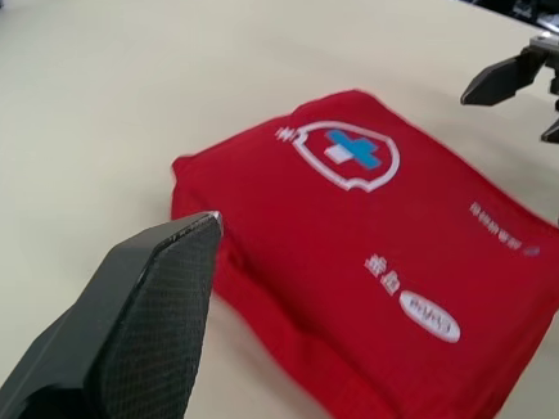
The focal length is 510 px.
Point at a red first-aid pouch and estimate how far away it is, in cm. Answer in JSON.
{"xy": [400, 285], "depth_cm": 22.4}
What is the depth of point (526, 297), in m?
0.237
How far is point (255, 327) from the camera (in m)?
0.225
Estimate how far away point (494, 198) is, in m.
0.291
